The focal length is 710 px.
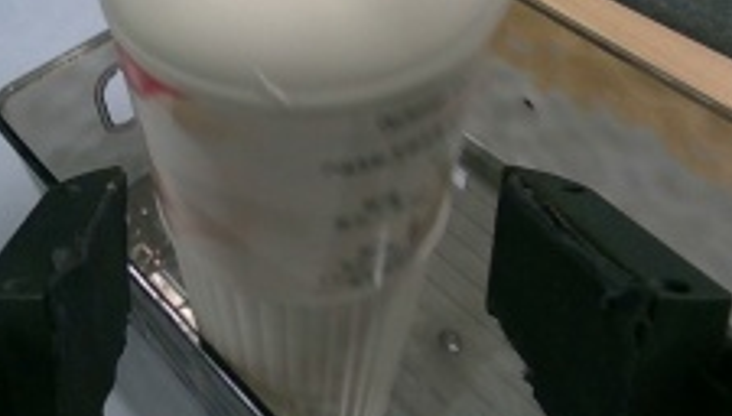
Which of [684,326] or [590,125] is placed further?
[590,125]

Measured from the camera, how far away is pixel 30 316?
0.066 metres

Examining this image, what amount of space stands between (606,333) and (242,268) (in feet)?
0.200

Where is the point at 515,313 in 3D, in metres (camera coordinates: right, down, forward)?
(0.019, 0.014, 0.099)

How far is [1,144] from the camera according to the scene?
0.280 m

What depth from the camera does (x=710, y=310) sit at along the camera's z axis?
0.248 ft

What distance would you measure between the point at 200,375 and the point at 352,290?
0.254 ft

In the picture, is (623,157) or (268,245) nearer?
(268,245)

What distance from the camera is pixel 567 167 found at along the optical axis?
269 mm

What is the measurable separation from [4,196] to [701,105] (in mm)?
245

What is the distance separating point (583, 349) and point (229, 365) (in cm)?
9.3

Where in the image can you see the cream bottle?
(300, 115)

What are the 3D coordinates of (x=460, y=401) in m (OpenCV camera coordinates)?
(0.029, 0.062, 0.236)

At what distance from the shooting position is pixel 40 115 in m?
0.194

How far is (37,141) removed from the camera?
0.188 meters

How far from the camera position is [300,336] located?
13.8 centimetres

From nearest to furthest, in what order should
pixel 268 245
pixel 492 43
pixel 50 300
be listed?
1. pixel 50 300
2. pixel 268 245
3. pixel 492 43

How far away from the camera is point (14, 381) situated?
67mm
